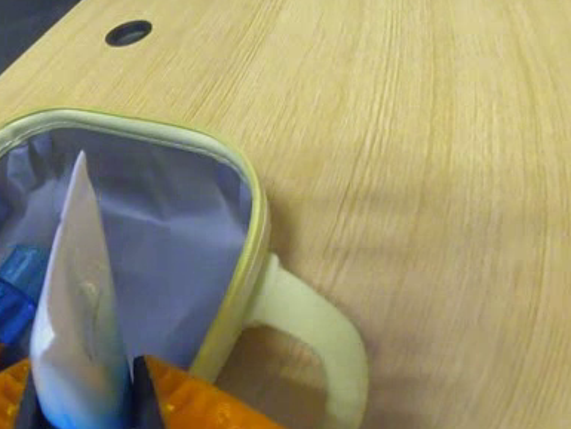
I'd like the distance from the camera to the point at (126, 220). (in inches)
I'd say 11.8 in.

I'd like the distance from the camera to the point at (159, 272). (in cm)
Roughly 27.5 cm.

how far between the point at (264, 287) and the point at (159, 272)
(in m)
Straight line: 0.081 m.

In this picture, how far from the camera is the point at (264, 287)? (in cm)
The point at (264, 287) sits about 22.6 cm away.

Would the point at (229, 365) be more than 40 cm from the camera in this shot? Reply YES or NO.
NO

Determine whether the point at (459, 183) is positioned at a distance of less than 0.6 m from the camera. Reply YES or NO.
YES

